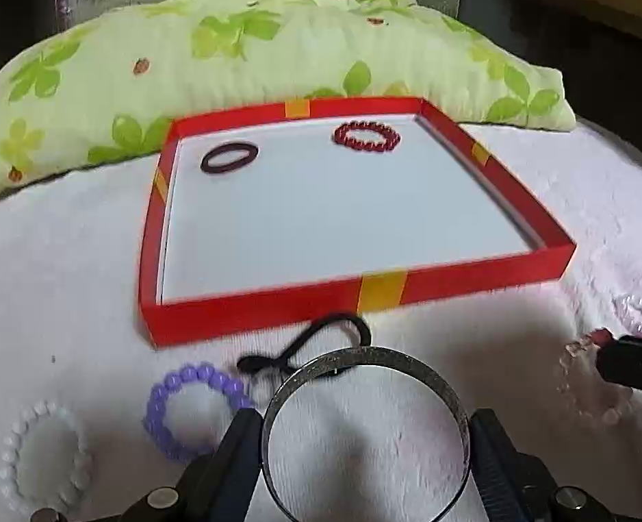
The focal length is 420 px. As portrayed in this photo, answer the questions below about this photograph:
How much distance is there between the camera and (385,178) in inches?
13.39

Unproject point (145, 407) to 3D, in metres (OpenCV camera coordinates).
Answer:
(-0.090, 0.070, 0.189)

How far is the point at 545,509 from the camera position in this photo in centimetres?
6.4

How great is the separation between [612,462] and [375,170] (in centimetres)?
28.0

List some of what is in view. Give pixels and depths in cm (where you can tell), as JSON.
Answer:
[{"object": "red tray", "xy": [287, 305], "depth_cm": 21.4}, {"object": "dark ring", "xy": [229, 158]}, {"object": "black hair tie", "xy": [308, 346]}, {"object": "green floral pillow", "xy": [226, 66], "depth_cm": 38.7}, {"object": "red bead bracelet", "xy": [366, 135]}, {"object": "white bracelet", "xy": [44, 463]}]

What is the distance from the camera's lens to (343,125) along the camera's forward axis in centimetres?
40.5

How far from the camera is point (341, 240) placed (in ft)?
0.914

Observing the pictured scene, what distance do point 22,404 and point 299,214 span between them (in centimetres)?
22.3

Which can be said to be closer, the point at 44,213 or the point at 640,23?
the point at 44,213

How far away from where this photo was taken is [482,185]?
1.120ft

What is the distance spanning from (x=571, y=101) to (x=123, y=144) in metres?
1.069

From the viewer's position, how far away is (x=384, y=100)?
1.407ft

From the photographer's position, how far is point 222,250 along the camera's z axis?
27.2cm

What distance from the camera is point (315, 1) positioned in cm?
61.2

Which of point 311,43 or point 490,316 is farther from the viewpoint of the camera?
point 311,43

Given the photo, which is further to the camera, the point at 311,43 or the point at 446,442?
the point at 311,43

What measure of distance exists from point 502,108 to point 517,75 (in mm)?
55

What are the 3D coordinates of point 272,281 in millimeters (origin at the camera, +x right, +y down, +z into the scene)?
(-29, 12, 251)
